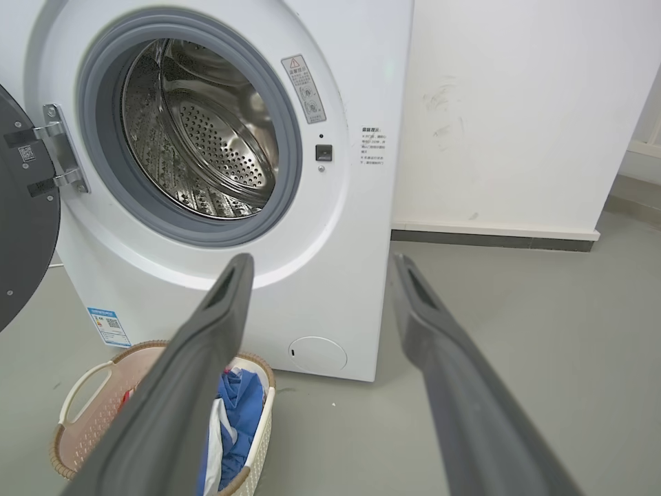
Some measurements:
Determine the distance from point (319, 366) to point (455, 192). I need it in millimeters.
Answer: 686 millimeters.
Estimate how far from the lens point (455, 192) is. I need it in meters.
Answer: 1.059 meters.
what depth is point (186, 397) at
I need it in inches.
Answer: 2.6 inches.
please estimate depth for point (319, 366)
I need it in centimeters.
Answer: 67.8 centimeters.
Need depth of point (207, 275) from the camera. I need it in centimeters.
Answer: 60.1 centimeters.
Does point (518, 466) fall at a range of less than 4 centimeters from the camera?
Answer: No.
